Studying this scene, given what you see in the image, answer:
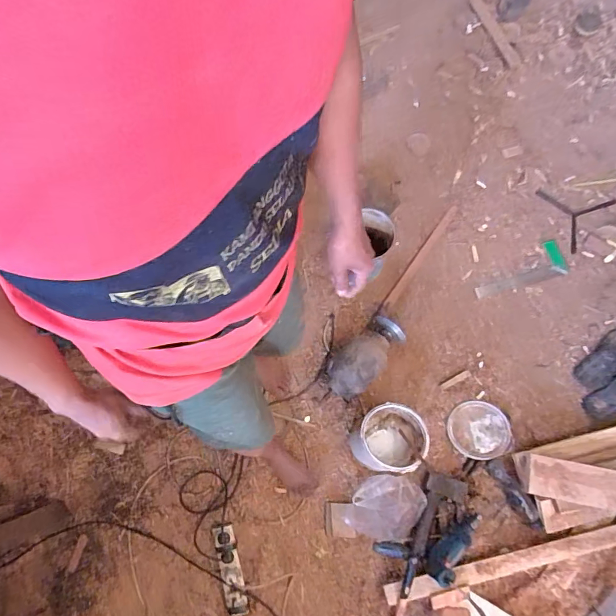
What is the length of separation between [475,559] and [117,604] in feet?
3.659

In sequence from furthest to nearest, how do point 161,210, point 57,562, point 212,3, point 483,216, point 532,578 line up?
point 483,216, point 532,578, point 57,562, point 161,210, point 212,3

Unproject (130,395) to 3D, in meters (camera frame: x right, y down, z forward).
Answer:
(-0.226, 0.113, 0.508)

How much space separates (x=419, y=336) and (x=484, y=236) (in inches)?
18.54

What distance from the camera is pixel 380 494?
4.132ft

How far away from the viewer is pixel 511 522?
1.337 metres

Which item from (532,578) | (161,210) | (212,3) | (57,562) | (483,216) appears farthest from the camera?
(483,216)

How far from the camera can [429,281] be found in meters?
1.622

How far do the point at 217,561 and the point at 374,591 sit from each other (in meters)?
0.479

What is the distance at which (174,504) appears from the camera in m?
1.259

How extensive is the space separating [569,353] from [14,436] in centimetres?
184.5

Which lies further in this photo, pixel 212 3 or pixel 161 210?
pixel 161 210

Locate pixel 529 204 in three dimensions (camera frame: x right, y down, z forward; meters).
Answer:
(0.806, -0.366, 1.758)

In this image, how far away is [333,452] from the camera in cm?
136.1

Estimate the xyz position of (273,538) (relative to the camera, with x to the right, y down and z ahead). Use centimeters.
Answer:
(-11.3, 71.7, 125.3)

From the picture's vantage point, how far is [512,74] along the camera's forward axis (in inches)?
79.52

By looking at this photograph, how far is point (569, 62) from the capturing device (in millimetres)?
2047

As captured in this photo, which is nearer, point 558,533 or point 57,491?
point 57,491

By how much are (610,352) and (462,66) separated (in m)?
1.282

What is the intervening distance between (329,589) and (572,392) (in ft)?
3.321

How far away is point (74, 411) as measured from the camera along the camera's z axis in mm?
512

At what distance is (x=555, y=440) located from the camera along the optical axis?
55.31 inches

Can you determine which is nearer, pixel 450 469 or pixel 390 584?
pixel 390 584
